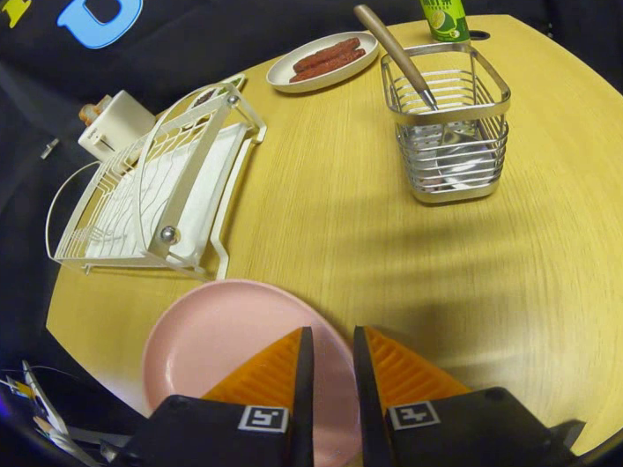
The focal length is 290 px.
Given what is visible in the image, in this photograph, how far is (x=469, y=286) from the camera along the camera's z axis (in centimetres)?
17.5

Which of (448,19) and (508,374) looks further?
(448,19)

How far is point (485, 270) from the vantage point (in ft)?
0.571

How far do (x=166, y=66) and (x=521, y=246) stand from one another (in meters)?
0.898

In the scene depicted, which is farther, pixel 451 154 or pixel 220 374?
pixel 220 374

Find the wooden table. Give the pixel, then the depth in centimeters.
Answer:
(554, 258), 15.0 centimeters

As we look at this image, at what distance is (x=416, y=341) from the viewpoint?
0.174 metres

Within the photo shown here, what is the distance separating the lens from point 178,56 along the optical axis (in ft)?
1.890

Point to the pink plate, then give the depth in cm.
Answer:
(228, 346), 22.5 cm

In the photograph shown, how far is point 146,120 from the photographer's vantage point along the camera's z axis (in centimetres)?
60.7

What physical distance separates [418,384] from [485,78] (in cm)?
36.6

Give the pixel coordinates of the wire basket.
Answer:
(453, 126)

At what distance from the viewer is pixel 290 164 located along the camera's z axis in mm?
316

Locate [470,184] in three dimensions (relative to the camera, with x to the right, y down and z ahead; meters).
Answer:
(0.120, -0.041, 0.191)

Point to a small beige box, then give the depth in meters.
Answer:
(114, 126), 0.485 meters

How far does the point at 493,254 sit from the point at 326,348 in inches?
5.49

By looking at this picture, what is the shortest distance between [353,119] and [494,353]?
304 mm

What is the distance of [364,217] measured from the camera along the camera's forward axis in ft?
0.787

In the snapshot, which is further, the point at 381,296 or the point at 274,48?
the point at 274,48

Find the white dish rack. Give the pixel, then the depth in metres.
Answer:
(158,188), 0.451 metres

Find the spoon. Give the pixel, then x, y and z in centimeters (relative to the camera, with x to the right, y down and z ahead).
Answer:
(392, 51), at (5.9, -15.6, 16.9)

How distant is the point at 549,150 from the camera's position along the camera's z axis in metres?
0.183

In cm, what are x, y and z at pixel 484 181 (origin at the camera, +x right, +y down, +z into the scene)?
(12.8, -4.3, 18.3)
